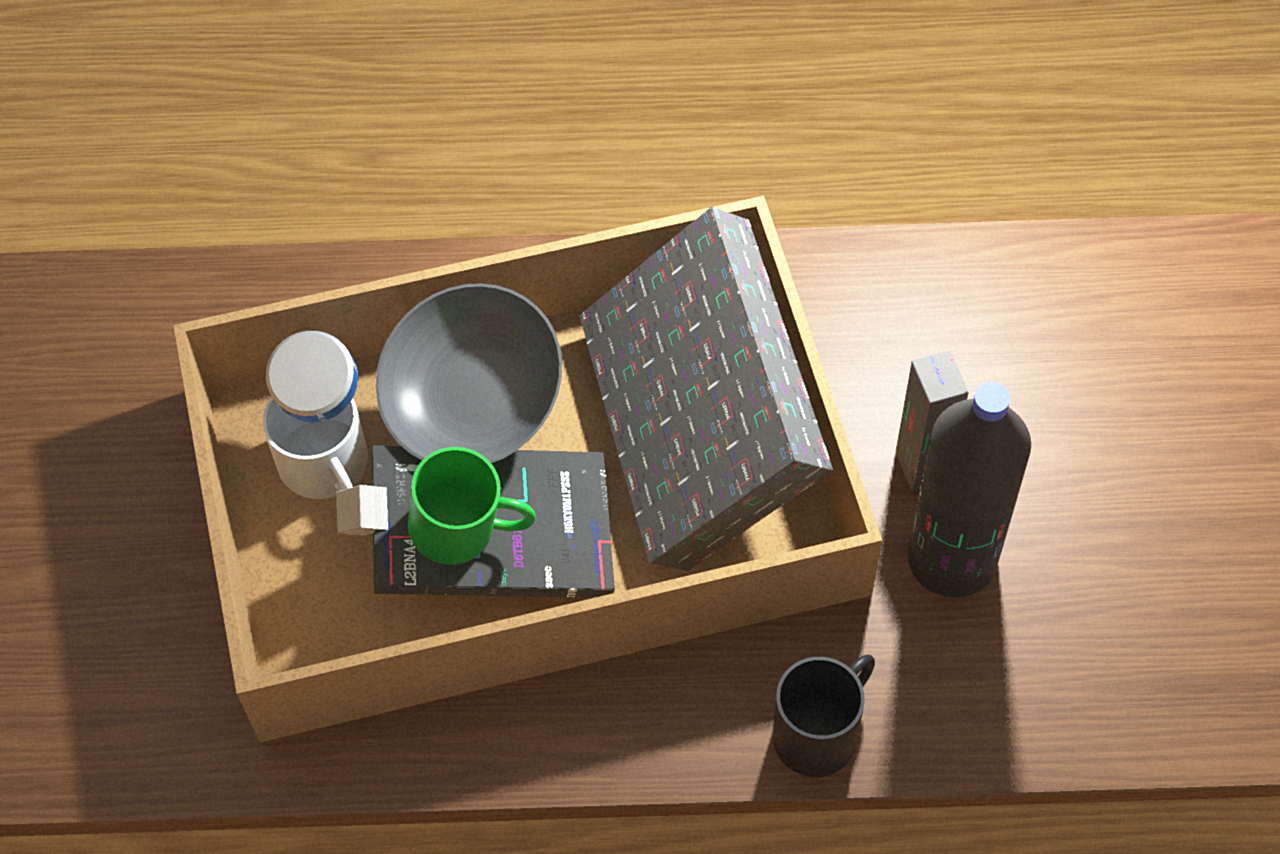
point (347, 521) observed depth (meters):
2.02
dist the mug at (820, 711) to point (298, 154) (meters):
1.58
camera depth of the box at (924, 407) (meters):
2.00
